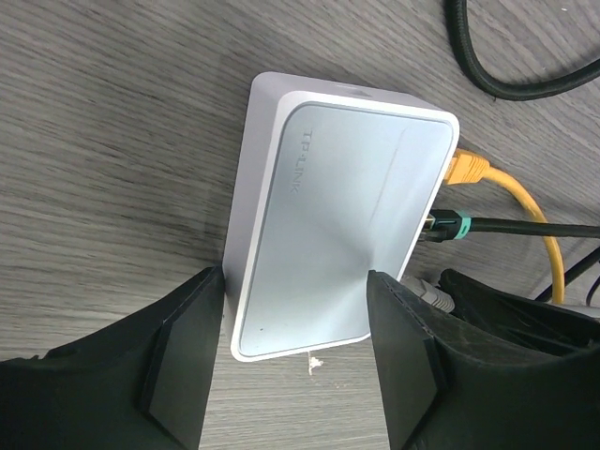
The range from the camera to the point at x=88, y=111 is 0.109 metres.
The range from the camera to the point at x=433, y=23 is 0.136 metres.
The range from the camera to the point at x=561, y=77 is 0.171 metres.
